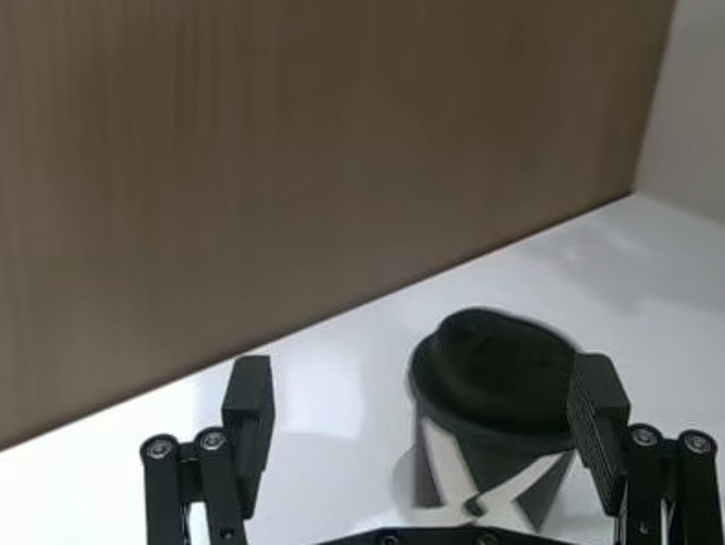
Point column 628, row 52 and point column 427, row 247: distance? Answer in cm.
My estimate is 31.4 centimeters.
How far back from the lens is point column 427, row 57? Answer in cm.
It's 50.9 centimeters away.
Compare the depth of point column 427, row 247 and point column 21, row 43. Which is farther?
Point column 427, row 247 is further.
